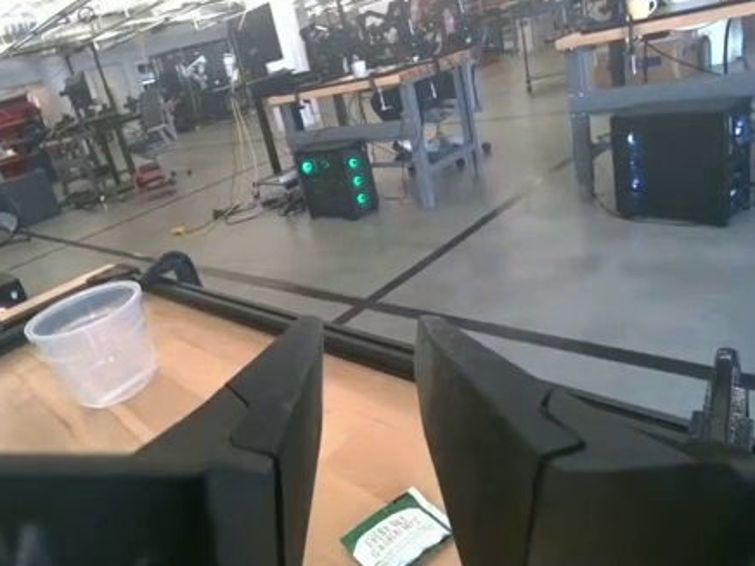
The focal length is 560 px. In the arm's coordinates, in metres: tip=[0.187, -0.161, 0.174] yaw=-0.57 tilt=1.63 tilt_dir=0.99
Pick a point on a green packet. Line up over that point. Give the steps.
Green packet: pixel (406, 528)
Spot straight below the gripper: below the image
Error right in the image ≈ -0.009 m
Error up in the image ≈ 0.143 m
Image right, in the arm's axes = (cos(yaw), sin(yaw)) = (cos(-0.57), sin(-0.57)) = (0.842, -0.540)
Image up, in the arm's axes = (-sin(yaw), cos(yaw)) = (0.540, 0.842)
Move = error right × image right + error up × image up = -0.009 × (0.842, -0.540) + 0.143 × (0.540, 0.842) = (0.070, 0.125) m
Target = tip + move = (0.187, -0.161) + (0.070, 0.125) = (0.257, -0.036) m
Distance to move = √(0.070² + 0.125²) = 0.143 m
Lined up already (within 0.02 m)? 0.143 ≥ 0.02, so no
